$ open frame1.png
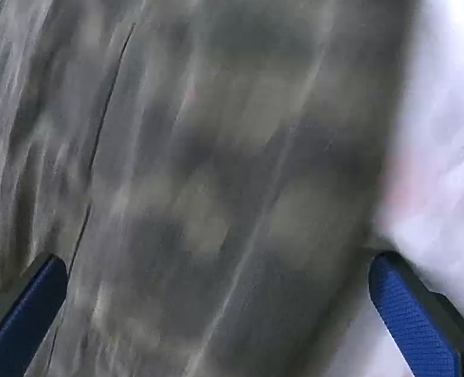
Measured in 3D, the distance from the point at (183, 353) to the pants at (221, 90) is 11.0 cm.
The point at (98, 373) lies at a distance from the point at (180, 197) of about 12.9 cm.
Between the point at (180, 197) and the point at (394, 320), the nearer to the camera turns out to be the point at (394, 320).
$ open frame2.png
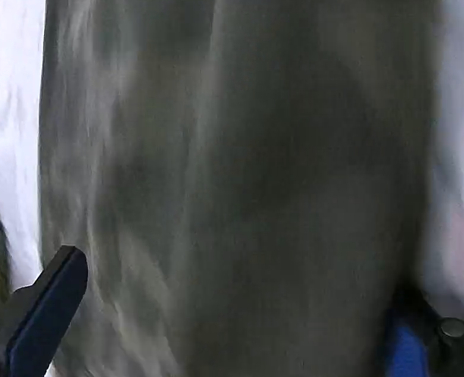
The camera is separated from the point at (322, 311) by 8.8 cm.
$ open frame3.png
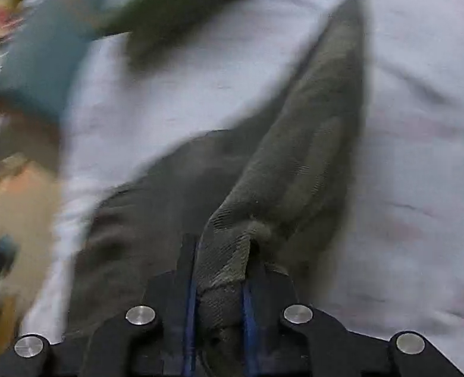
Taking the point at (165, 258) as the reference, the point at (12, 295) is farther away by 103.2 cm.
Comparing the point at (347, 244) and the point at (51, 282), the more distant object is the point at (51, 282).
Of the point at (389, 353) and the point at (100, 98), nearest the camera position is the point at (389, 353).
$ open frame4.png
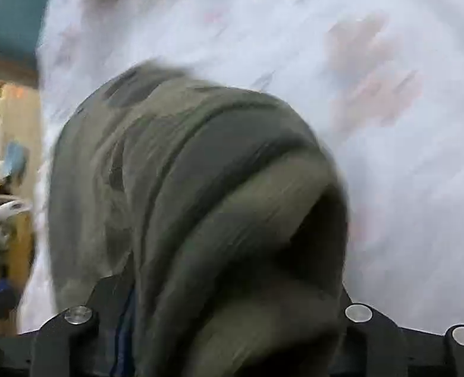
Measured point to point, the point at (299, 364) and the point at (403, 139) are 13.6 cm apart.
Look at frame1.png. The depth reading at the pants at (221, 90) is 13.2 cm.
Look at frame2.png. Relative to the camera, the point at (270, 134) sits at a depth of 8.3 cm.
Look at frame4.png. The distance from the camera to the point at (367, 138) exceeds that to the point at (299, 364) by 11.2 cm.
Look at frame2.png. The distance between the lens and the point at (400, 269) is 8.4 cm.
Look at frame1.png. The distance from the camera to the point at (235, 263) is 13.1 cm.
